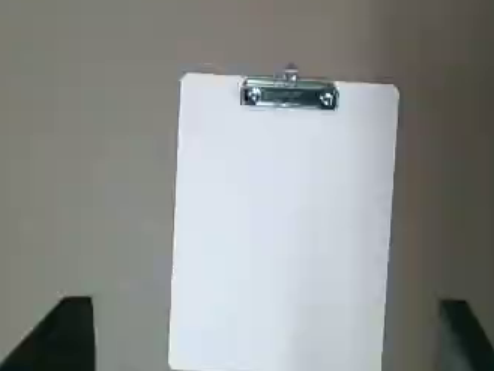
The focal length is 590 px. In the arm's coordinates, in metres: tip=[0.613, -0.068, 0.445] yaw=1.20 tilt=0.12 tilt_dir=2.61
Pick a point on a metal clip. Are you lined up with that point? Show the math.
Metal clip: pixel (283, 89)
Going straight down, the gripper lands at: (290, 166)
Gap right in the picture ≈ -0.007 m
Gap up in the picture ≈ 0.079 m
Picture right, in the arm's axes = (cos(yaw), sin(yaw)) = (cos(1.20), sin(1.20)) = (0.362, 0.932)
Picture up, in the arm's axes = (-sin(yaw), cos(yaw)) = (-0.932, 0.362)
Move = gap right × picture right + gap up × picture up = -0.007 × (0.362, 0.932) + 0.079 × (-0.932, 0.362) = (-0.076, 0.022) m
New position = tip + move = (0.613, -0.068) + (-0.076, 0.022) = (0.537, -0.046) m
Length of the move = √((-0.076)² + 0.022²) = 0.079 m
Lined up (within 0.02 m)? 0.079 ≥ 0.02, so no
